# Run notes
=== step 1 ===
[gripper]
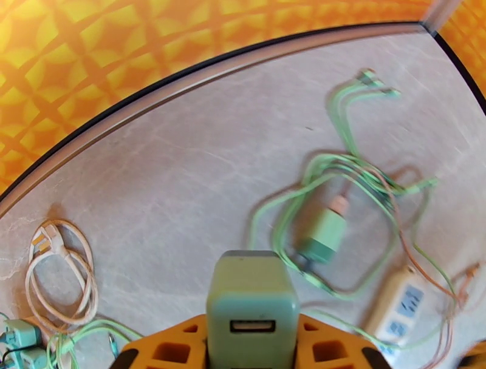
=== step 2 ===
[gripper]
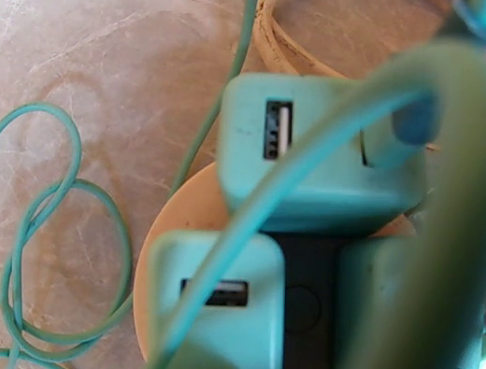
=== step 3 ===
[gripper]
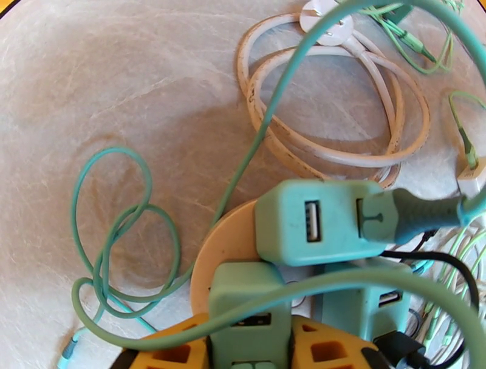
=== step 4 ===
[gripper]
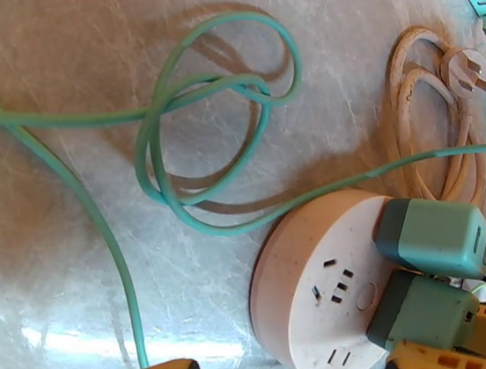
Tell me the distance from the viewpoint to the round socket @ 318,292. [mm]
142
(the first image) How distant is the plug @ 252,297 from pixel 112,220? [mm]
245
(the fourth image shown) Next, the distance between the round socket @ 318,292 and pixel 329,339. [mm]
26
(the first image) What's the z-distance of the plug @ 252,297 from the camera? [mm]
63
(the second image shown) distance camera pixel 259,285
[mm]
67
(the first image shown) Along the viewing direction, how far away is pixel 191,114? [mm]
283
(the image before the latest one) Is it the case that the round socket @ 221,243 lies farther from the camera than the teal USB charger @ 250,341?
yes
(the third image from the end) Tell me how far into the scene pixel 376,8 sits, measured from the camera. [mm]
156
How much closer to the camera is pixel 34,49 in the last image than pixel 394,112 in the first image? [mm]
193
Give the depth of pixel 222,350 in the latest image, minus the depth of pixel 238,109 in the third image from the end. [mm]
89
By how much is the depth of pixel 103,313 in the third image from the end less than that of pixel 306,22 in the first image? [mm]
165
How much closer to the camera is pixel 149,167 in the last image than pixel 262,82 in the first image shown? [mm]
162
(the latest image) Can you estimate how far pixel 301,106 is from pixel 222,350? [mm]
119
